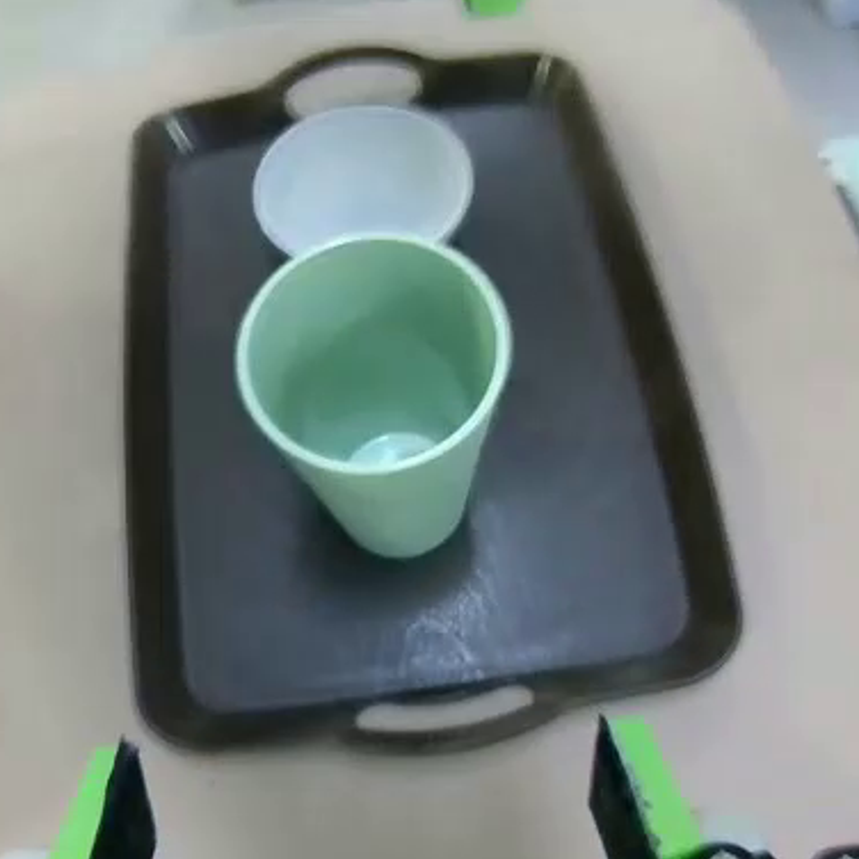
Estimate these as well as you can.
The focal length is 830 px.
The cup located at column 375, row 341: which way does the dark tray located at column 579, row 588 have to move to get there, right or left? left
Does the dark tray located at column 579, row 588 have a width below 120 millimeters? nope
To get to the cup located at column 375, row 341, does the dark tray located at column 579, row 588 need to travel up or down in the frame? up
